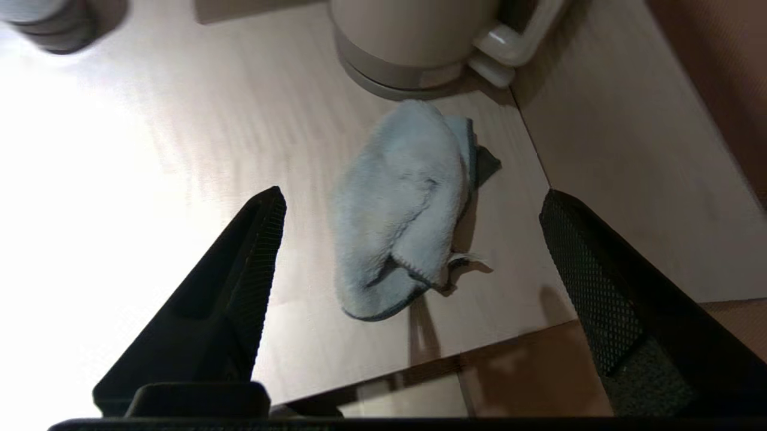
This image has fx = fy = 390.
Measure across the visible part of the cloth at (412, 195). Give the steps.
Physical span ≈ 16.0 cm
Edges: (400, 310), (423, 101)
Apparent span = √((423 − 400)² + (310 − 101)²) = 210 px
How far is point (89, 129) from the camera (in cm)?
34.3
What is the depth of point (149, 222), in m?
0.320
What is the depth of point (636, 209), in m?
0.244
